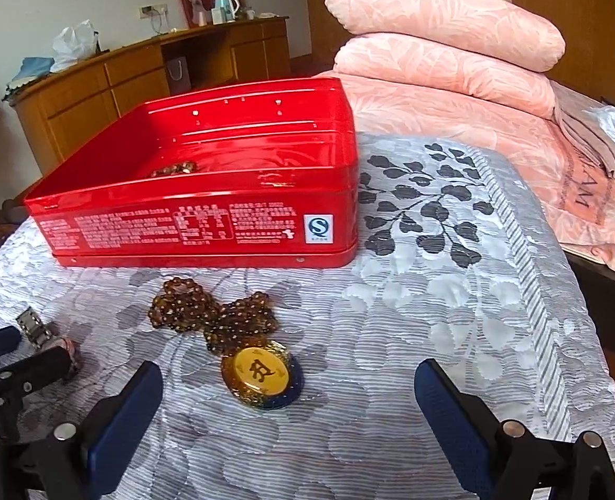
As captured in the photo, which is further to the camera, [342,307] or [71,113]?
[71,113]

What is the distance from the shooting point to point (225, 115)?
351mm

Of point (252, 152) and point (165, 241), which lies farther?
point (252, 152)

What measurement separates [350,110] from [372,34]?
73.6 cm

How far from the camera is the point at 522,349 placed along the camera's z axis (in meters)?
0.142

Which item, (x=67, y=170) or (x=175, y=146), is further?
(x=175, y=146)

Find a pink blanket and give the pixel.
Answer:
[603, 198]

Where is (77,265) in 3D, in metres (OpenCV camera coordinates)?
(-0.184, 0.010, 0.211)

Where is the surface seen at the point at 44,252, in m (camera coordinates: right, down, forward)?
(-0.250, -0.003, 0.234)

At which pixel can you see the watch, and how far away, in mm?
(42, 337), 152 mm

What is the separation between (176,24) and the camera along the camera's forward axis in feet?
6.060

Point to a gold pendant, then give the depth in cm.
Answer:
[260, 373], 13.8 cm

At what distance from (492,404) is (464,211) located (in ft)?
0.513

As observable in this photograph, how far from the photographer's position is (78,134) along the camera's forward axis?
1.187 m

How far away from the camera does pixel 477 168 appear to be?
292 millimetres

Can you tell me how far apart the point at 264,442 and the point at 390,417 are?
0.184 feet

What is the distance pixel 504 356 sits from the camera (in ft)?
0.462

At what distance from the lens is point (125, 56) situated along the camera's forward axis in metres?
1.256

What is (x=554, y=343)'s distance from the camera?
0.140 metres

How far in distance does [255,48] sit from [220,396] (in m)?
2.587
